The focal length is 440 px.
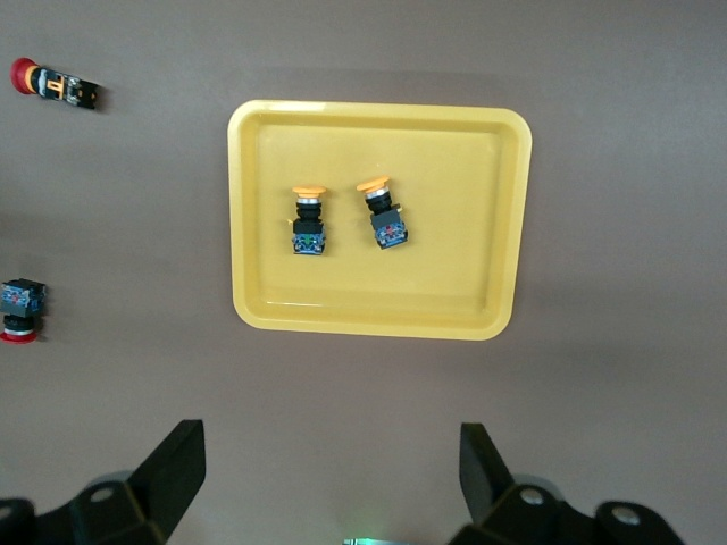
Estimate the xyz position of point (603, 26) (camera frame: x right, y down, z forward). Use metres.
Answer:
(0.253, -0.264, 0.463)

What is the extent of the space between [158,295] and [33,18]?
0.34 meters

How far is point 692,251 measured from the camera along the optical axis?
51.4 cm

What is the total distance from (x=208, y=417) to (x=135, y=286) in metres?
0.20

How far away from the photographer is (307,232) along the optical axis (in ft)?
1.66

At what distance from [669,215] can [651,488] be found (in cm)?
37.2

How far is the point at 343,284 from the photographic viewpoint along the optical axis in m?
0.55

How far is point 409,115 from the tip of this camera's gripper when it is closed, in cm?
39.0

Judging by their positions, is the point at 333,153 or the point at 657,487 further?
the point at 657,487

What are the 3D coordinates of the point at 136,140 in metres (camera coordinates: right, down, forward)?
(-0.272, -0.159, 0.517)

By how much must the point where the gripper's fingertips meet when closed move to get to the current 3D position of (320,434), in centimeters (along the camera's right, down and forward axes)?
(-5.1, 15.9, 43.4)

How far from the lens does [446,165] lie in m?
0.51

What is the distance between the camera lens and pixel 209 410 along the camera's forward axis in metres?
0.60

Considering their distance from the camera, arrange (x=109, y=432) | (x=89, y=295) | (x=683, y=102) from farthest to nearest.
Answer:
(x=109, y=432)
(x=89, y=295)
(x=683, y=102)

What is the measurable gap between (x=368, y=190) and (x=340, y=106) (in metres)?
0.10

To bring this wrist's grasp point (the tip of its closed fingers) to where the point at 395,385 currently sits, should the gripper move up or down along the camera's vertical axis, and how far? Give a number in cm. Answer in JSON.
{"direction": "down", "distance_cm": 8.6}

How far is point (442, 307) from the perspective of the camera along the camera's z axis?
1.800 feet

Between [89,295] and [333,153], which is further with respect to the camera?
[89,295]

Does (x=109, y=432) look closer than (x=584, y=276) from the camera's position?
No

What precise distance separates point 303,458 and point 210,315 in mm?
236

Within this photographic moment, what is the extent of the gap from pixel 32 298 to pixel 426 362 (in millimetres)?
505

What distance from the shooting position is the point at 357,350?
566 mm

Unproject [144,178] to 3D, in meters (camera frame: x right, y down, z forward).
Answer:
(-0.268, -0.116, 0.528)

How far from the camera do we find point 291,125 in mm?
503

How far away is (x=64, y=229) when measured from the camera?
54.9cm

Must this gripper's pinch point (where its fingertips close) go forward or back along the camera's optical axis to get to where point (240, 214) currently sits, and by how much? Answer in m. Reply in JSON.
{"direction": "forward", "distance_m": 0.342}

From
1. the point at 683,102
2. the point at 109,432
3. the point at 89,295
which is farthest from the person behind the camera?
the point at 109,432
